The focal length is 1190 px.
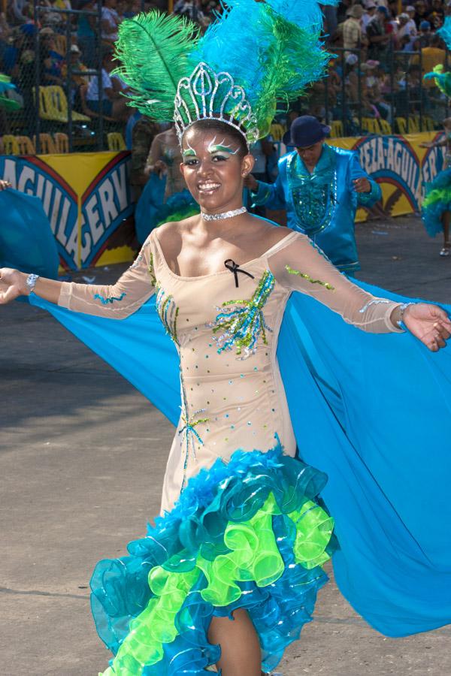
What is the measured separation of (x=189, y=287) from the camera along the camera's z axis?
3426 millimetres

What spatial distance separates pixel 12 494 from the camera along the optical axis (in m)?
6.12

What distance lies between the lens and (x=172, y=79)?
149 inches

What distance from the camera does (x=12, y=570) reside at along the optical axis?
5.07 meters

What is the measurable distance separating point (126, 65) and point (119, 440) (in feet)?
11.6

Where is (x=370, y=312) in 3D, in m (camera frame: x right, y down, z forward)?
(0.41, -0.07, 3.37)

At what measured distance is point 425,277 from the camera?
46.2 feet

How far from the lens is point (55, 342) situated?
1027 cm

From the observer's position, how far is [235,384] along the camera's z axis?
11.2 feet

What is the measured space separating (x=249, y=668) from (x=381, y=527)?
0.82 metres

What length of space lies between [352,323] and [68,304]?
984 millimetres

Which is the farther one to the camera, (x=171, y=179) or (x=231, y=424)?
(x=171, y=179)

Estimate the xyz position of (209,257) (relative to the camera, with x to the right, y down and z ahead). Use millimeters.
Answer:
(-47, -235, 3465)

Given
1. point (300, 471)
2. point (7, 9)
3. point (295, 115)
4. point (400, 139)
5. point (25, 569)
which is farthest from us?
point (400, 139)

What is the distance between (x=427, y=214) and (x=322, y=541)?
41.6ft

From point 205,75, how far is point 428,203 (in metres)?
12.4

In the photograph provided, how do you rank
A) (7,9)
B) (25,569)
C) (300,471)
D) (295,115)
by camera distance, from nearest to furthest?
(300,471), (25,569), (7,9), (295,115)

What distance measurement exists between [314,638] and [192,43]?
216 cm

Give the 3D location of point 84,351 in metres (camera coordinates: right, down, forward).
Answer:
(-1.18, 0.11, 9.95)

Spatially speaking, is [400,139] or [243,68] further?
[400,139]

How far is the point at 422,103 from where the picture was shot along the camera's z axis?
73.5ft

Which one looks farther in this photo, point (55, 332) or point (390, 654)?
point (55, 332)

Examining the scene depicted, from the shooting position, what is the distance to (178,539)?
3236mm
